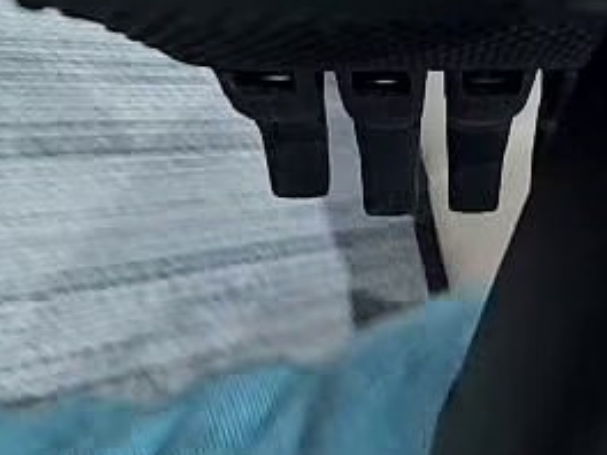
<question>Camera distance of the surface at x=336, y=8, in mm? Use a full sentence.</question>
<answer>In this image, the depth of the surface at x=336, y=8 is roughly 69 millimeters.</answer>
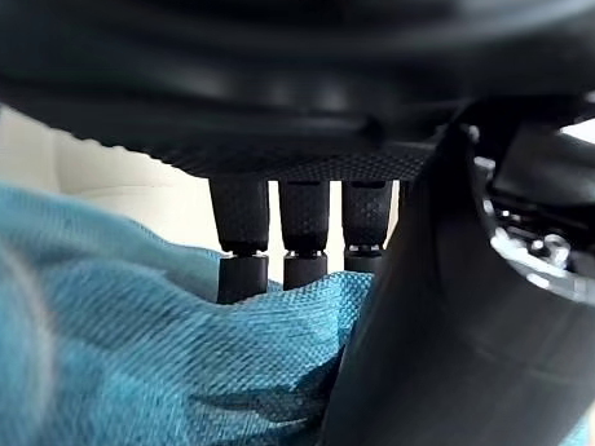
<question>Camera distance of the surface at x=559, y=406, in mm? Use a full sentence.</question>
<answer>In this image, the depth of the surface at x=559, y=406 is roughly 60 millimeters.</answer>
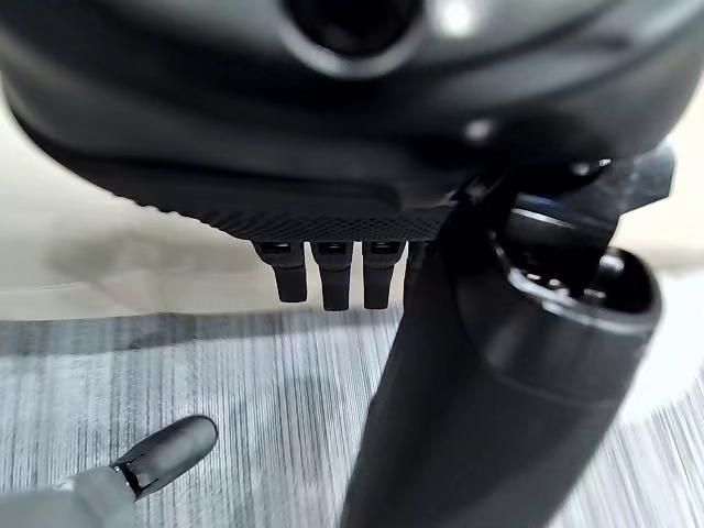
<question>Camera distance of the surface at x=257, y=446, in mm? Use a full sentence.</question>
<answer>In this image, the depth of the surface at x=257, y=446 is roughly 556 millimeters.</answer>
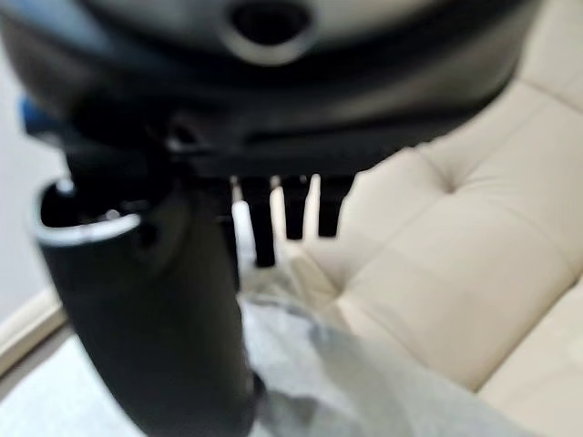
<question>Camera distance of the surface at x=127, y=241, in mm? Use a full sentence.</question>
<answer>In this image, the depth of the surface at x=127, y=241 is roughly 57 millimeters.</answer>
